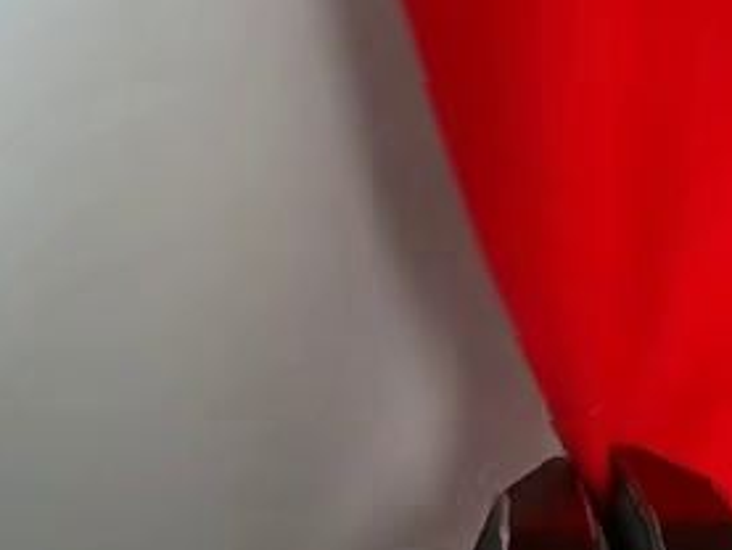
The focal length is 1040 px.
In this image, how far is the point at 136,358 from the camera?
0.114m

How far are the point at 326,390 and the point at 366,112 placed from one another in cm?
3.1

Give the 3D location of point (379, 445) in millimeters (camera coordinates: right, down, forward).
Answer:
(1, 18, 108)

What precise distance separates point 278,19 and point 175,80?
1.3 centimetres

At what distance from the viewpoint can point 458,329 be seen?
0.359 ft

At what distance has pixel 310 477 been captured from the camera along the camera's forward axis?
4.27 inches

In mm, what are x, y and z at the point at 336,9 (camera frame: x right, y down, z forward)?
(-3, -30, 123)

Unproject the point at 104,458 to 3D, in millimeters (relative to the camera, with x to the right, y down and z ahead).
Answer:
(-27, 19, 111)

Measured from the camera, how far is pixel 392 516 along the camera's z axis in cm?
10.6

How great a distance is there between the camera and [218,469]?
0.360 ft

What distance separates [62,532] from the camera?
4.31 inches

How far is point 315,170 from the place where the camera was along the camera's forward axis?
11.8 centimetres

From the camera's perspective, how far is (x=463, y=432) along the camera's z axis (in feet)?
0.350

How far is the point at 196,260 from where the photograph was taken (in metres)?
0.117

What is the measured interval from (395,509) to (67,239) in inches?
1.80
